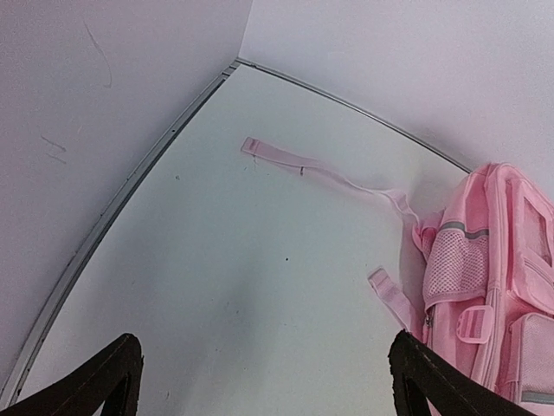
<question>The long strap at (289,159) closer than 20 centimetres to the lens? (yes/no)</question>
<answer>no</answer>
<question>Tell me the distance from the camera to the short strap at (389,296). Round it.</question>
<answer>approx. 29 centimetres</answer>
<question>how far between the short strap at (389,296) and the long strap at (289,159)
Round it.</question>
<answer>approx. 20 centimetres</answer>
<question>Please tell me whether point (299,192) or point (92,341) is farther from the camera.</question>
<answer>point (299,192)</answer>
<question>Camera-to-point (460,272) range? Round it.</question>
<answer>approx. 25 centimetres</answer>
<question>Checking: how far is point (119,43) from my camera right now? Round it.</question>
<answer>approx. 19 centimetres</answer>
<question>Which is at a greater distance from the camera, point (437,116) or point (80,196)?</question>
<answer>point (437,116)</answer>
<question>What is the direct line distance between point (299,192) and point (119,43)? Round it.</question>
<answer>approx. 24 centimetres</answer>
